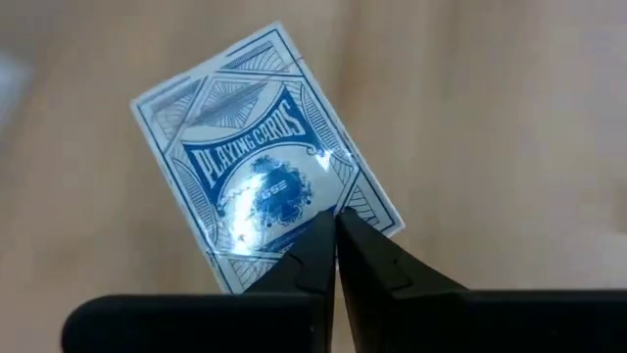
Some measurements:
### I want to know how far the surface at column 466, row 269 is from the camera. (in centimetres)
11.5 cm.

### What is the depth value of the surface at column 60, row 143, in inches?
5.1 in.

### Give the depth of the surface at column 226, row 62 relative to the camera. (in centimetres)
11.8 cm.

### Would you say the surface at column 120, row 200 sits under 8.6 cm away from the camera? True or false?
False.

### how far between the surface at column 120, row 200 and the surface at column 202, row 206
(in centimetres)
4.1 cm.

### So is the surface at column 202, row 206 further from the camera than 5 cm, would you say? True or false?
True.

